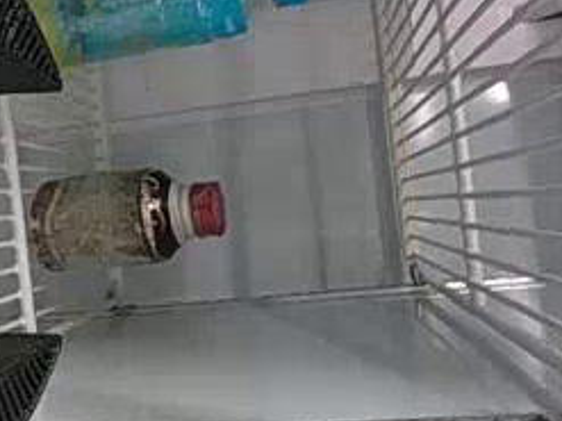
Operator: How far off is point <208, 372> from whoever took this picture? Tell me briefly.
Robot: 26.6cm from the camera.
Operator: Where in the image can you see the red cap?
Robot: <208, 210>
